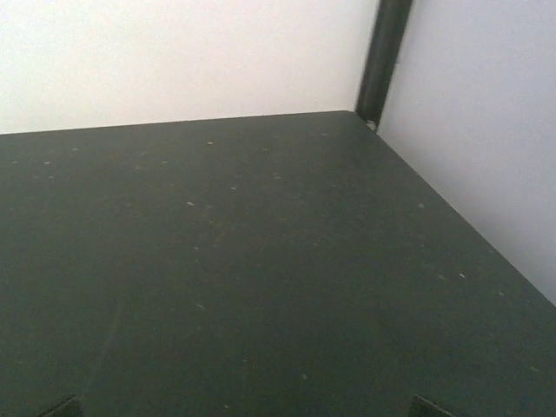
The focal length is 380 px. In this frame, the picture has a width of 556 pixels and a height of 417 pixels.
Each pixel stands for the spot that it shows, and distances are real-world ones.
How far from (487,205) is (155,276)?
0.324m

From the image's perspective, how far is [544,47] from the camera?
0.318 metres

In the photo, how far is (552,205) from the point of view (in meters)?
0.330

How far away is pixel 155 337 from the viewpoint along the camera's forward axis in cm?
21.9

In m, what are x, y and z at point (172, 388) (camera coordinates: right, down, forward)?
(-0.057, 0.097, 0.196)

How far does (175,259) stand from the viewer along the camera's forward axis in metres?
0.272

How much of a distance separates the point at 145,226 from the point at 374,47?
37.0 cm

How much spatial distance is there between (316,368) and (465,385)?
0.082 metres

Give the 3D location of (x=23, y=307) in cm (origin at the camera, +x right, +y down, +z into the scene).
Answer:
(-16.3, 6.4, 22.4)

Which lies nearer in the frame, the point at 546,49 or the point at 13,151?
the point at 546,49

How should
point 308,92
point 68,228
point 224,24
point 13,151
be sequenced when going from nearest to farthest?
point 68,228
point 13,151
point 224,24
point 308,92

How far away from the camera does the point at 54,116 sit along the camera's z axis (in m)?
0.430

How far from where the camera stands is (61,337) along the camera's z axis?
0.211 metres

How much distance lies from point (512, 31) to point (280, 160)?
0.754 ft

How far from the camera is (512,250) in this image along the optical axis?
370mm

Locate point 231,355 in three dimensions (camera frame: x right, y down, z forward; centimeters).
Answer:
(-2.7, 8.5, 21.6)

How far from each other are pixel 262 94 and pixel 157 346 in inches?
14.42

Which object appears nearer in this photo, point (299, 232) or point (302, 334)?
point (302, 334)

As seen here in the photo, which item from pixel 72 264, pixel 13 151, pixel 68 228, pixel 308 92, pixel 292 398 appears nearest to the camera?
pixel 292 398

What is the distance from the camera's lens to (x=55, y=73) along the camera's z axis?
40.2 centimetres

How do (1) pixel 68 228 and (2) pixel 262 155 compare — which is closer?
(1) pixel 68 228

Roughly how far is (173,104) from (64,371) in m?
0.351

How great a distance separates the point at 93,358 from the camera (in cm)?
20.3
